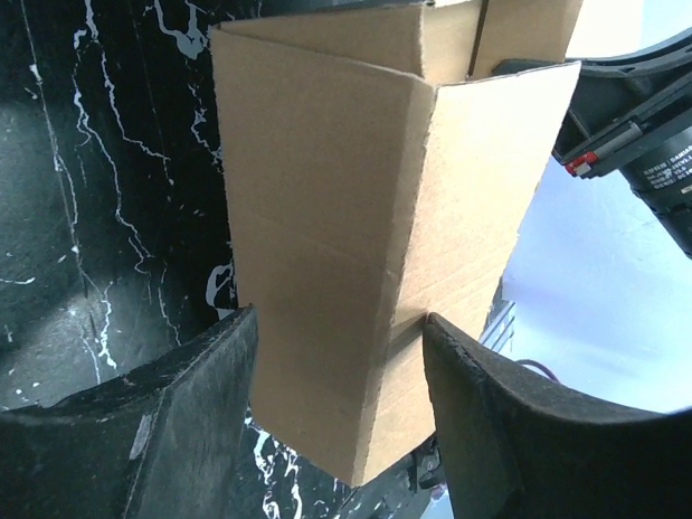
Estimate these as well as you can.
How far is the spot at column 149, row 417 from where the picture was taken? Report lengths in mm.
68
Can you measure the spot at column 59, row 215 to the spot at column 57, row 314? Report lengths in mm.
35
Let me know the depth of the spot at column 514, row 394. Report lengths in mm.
77
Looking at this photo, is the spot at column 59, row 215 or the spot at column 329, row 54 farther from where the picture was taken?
spot at column 59, row 215
